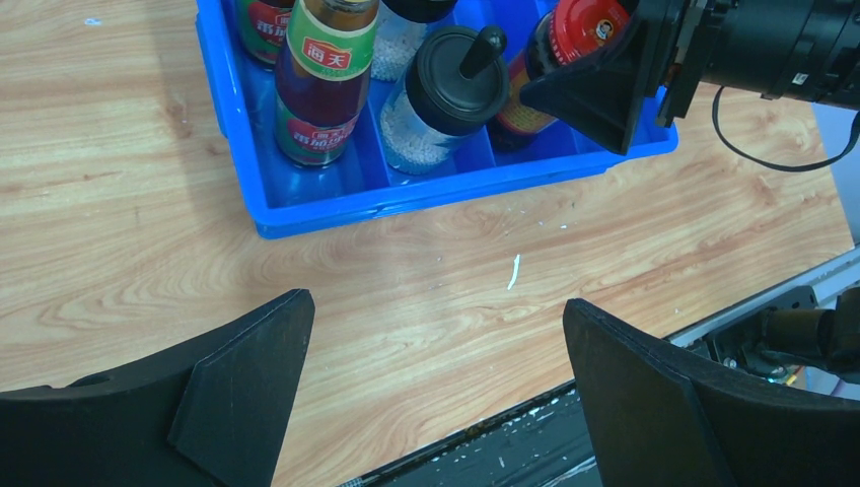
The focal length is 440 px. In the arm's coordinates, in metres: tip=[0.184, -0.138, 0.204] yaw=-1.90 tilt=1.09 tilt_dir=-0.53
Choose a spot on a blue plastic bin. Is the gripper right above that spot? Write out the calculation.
Blue plastic bin: pixel (327, 203)
Spot straight below the gripper: (341, 314)
Gap right in the picture ≈ -0.026 m
Gap up in the picture ≈ 0.061 m
Picture right, in the arm's axes = (cos(yaw), sin(yaw)) = (cos(-1.90), sin(-1.90)) = (-0.323, -0.946)
Picture up, in the arm's axes = (-sin(yaw), cos(yaw)) = (0.946, -0.323)
Move = gap right × picture right + gap up × picture up = -0.026 × (-0.323, -0.946) + 0.061 × (0.946, -0.323) = (0.066, 0.005) m
New position = tip + move = (0.184, -0.138) + (0.066, 0.005) = (0.250, -0.133) m
Distance to move = √(0.066² + 0.005²) = 0.066 m
Lined up (within 0.02 m)? 0.066 ≥ 0.02, so no
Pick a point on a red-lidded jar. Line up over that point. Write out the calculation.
Red-lidded jar: pixel (574, 29)
Spot straight below the gripper: (341, 314)
Gap right in the picture ≈ 0.104 m
Gap up in the picture ≈ 0.169 m
Picture right, in the arm's axes = (cos(yaw), sin(yaw)) = (cos(-1.90), sin(-1.90)) = (-0.323, -0.946)
Picture up, in the arm's axes = (-sin(yaw), cos(yaw)) = (0.946, -0.323)
Move = gap right × picture right + gap up × picture up = 0.104 × (-0.323, -0.946) + 0.169 × (0.946, -0.323) = (0.126, -0.153) m
New position = tip + move = (0.184, -0.138) + (0.126, -0.153) = (0.310, -0.291) m
Distance to move = √(0.126² + (-0.153)²) = 0.198 m
Lined up before moving (within 0.02 m)? 0.198 ≥ 0.02, so no
